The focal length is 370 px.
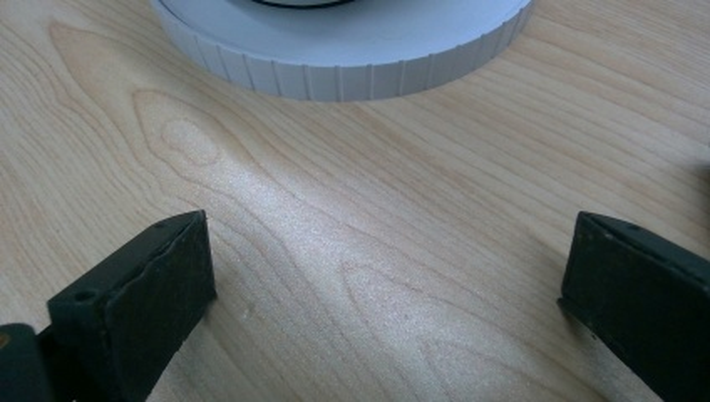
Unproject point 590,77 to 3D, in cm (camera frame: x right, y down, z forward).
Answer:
(8.5, -4.4, 13.1)

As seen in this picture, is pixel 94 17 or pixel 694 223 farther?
pixel 94 17

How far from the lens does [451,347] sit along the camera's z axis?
91 mm

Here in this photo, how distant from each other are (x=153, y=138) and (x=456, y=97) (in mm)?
104

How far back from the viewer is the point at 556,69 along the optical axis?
13.2cm

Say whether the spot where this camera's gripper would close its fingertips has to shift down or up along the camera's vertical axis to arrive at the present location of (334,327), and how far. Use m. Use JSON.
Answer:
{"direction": "down", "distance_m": 0.026}

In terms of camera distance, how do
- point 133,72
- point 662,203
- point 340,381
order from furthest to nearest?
point 133,72 > point 662,203 > point 340,381

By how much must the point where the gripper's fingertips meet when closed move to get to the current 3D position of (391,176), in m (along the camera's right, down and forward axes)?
(0.003, -0.014, 0.001)

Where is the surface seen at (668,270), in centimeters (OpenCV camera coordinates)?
(5.3, 1.2, 6.1)

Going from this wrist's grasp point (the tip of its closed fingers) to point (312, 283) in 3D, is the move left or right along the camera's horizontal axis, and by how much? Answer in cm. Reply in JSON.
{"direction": "left", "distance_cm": 2.0}

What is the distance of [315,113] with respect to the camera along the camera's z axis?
12.5 centimetres

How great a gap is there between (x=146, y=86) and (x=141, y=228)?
0.06 metres

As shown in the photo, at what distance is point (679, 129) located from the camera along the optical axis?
120mm

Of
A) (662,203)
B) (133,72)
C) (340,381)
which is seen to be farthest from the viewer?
(133,72)

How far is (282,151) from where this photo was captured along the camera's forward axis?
118 mm

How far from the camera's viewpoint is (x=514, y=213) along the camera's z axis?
0.350 feet

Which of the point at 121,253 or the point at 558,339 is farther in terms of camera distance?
the point at 558,339

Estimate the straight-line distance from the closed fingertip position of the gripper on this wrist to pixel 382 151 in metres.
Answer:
0.02

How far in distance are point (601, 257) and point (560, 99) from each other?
0.07 metres

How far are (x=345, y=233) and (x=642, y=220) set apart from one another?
8.6 centimetres

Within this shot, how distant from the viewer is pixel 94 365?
2.16 inches

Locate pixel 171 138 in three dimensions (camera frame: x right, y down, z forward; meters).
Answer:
(-0.061, -0.021, 0.121)

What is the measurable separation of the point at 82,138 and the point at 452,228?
0.407ft

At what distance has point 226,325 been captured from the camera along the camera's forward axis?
3.68 inches

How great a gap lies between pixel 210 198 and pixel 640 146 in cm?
13.7

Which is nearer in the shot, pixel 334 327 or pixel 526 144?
pixel 334 327

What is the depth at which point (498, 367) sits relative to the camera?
8.8 cm
